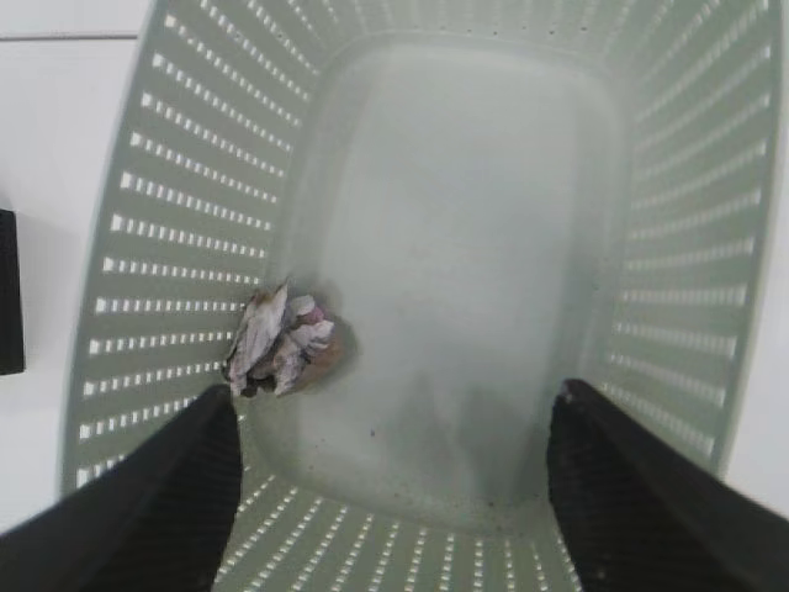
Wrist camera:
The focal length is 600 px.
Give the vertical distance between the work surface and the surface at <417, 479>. 0.0cm
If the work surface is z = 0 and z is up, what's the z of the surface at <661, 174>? 2.8cm
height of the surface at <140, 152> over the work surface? 8.3cm
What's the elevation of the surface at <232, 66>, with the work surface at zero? 5.4cm
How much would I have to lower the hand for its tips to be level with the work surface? 11.3cm
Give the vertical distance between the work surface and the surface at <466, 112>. 0.0cm
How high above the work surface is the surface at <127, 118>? 9.0cm
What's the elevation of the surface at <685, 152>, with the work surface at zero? 4.3cm
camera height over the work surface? 23.3cm
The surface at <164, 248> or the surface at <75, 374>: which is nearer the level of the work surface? The surface at <164, 248>
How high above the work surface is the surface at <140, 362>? 6.8cm
